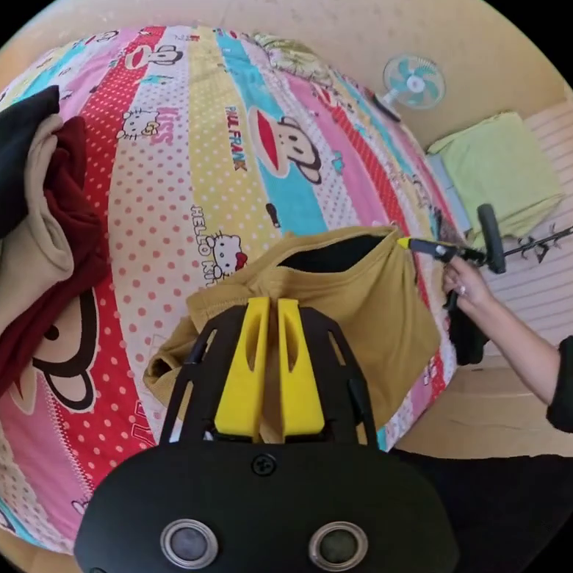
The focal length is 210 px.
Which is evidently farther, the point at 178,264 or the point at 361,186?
the point at 361,186

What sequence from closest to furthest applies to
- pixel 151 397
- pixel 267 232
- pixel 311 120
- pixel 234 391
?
pixel 234 391 < pixel 151 397 < pixel 267 232 < pixel 311 120

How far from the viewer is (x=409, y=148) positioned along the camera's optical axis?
2.916 ft

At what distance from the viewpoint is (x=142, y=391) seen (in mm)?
164

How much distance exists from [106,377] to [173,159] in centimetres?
30.5

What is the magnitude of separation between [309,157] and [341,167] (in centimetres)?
9.9

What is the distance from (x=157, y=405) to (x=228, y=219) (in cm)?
24.7

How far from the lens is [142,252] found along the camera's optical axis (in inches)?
8.01

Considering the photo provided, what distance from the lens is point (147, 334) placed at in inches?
7.26

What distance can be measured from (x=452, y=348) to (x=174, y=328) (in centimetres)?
76.9

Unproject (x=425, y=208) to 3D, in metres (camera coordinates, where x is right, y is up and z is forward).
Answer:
(0.559, 0.321, 0.700)

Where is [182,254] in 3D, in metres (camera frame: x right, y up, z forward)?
(-0.123, 0.040, 0.227)

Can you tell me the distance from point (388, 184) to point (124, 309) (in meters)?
0.72

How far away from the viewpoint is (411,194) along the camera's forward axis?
653mm

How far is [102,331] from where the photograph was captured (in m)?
0.16

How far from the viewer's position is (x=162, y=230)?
22.2 cm

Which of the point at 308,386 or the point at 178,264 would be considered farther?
the point at 178,264

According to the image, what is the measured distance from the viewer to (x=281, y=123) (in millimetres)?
404

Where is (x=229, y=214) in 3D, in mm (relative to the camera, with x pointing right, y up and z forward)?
(-78, 101, 275)

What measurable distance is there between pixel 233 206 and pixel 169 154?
5.47 inches

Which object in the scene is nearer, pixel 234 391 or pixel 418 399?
pixel 234 391

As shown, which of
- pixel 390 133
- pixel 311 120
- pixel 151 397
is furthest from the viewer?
pixel 390 133

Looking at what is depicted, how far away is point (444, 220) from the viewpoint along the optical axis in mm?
755
